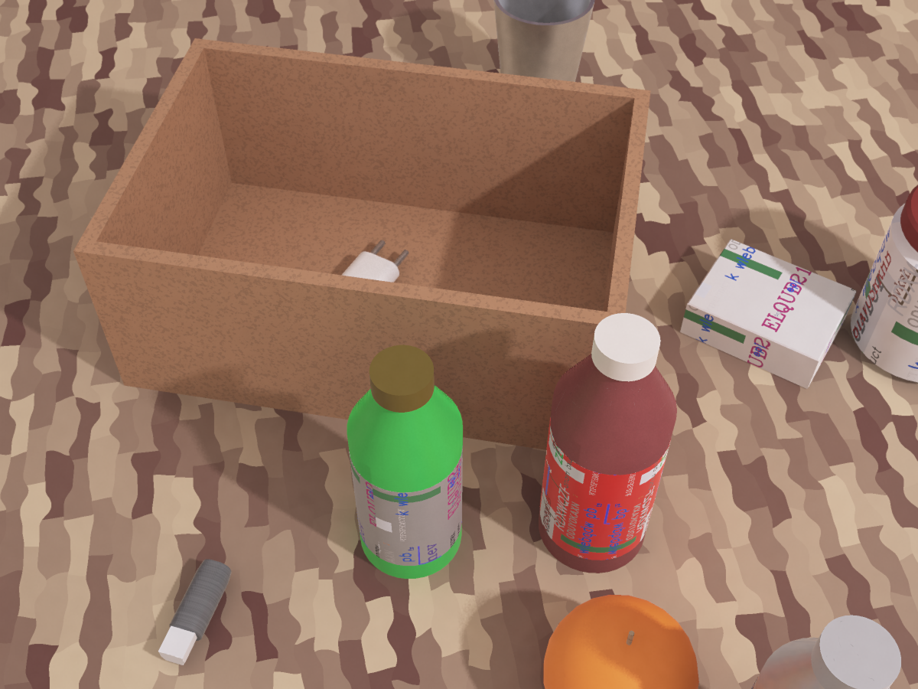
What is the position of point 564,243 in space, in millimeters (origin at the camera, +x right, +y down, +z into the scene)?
(74, -71, 766)

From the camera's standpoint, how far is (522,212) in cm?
77.4

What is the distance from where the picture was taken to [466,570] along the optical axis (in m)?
0.606

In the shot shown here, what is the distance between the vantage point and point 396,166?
76.3 centimetres

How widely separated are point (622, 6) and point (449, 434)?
56.7cm

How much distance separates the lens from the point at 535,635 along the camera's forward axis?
1.909 feet

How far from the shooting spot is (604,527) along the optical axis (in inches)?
22.32

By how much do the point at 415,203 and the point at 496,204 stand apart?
60 millimetres

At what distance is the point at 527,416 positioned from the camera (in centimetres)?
63.6

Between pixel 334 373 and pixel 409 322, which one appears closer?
pixel 409 322

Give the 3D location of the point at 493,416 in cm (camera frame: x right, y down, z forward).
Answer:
(2.0, 4.2, 64.1)

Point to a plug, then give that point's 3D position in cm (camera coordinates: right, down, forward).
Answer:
[195,610], at (-13.8, 14.0, 57.4)

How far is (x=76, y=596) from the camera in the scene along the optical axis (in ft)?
1.953

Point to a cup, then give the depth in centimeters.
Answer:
(542, 40), 77.9 centimeters

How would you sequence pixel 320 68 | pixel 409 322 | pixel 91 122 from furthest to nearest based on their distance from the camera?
pixel 91 122 > pixel 320 68 > pixel 409 322

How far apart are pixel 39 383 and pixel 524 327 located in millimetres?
321

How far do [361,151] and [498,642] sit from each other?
1.160 feet

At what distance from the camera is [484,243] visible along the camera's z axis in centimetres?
76.6

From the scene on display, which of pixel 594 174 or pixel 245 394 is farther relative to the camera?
pixel 594 174
